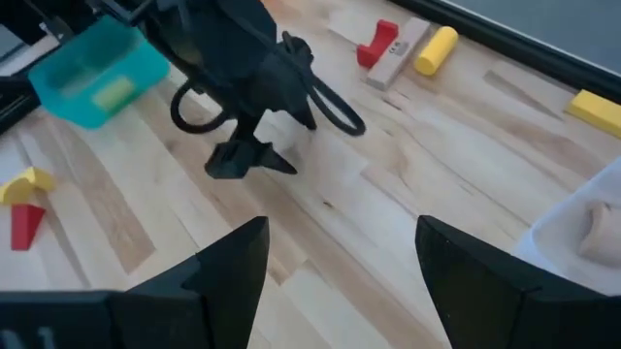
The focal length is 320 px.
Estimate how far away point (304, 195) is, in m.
0.383
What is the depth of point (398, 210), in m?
0.351
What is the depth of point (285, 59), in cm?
28.1
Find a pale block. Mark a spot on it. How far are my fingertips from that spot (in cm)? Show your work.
Where the fingertips would meet: at (345, 230), depth ≈ 10.9 cm
Pale block: at (593, 233), depth ≈ 29.6 cm
Forward = object depth - fingertip depth = 29.6 - 10.9 = 18.7 cm
Right of the fingertips ≈ 25.3 cm
Down from the fingertips ≈ 3.5 cm
Distance = sqrt(forward^2 + right^2 + down^2) = sqrt(18.7^2 + 25.3^2 + 3.5^2) = 31.7 cm
